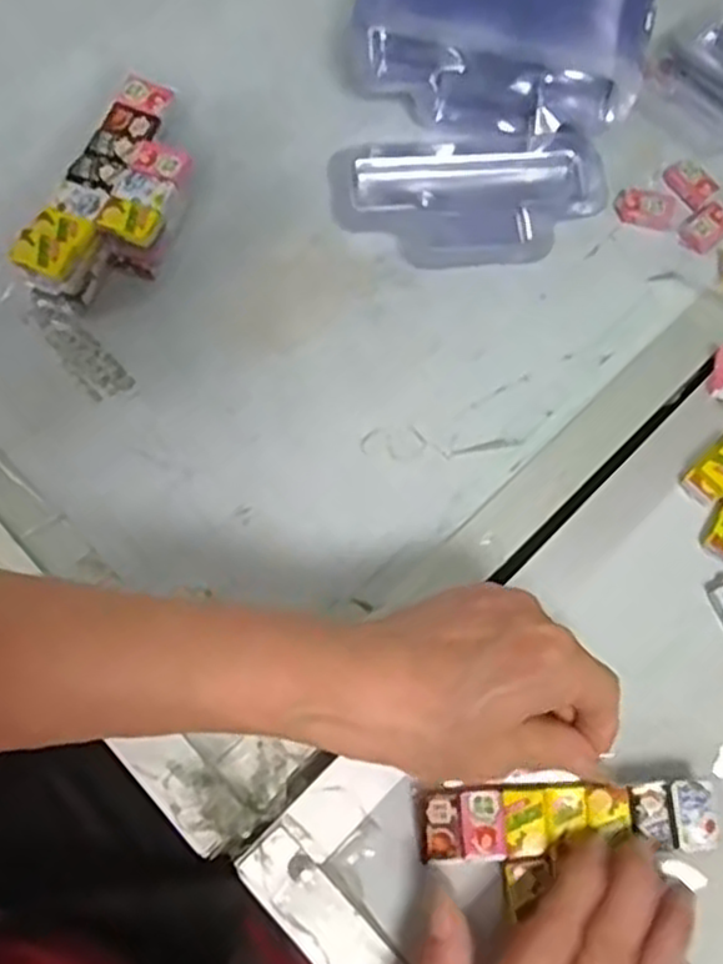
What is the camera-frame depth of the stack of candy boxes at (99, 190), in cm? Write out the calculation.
Edge pixels: (175, 92), (34, 291)
Actual span across the line of sight: about 11.8 cm
Span in pixels = sqrt((175 - 34)^2 + (291 - 92)^2) = 244 px
Focal length: about 870 px
Distance = focal length * actual span / span in pixels = 870 * 11.8 / 244 = 42.1 cm
